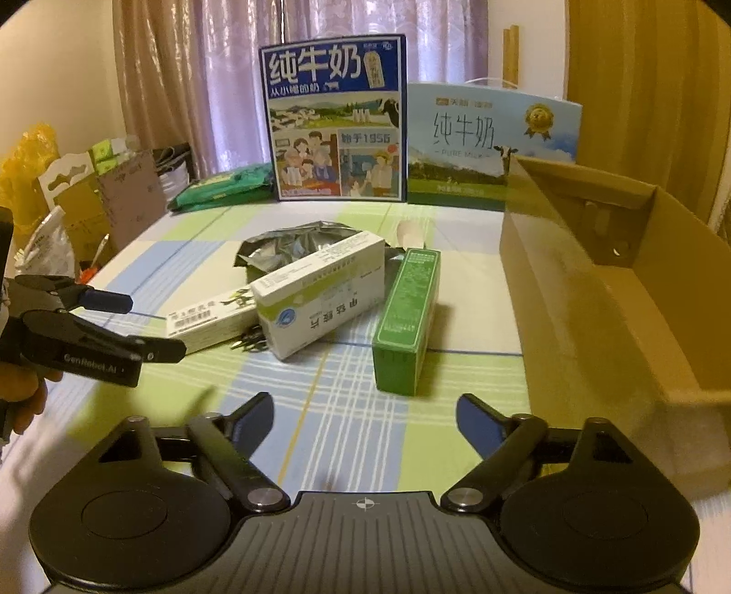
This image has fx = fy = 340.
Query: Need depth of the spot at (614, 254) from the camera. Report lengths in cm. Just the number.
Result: 36.0
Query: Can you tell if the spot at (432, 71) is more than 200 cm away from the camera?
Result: No
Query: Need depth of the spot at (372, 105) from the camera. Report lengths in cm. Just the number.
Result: 43.6
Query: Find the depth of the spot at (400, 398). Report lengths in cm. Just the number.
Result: 24.9
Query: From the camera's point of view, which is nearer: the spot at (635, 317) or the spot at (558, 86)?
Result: spot at (635, 317)
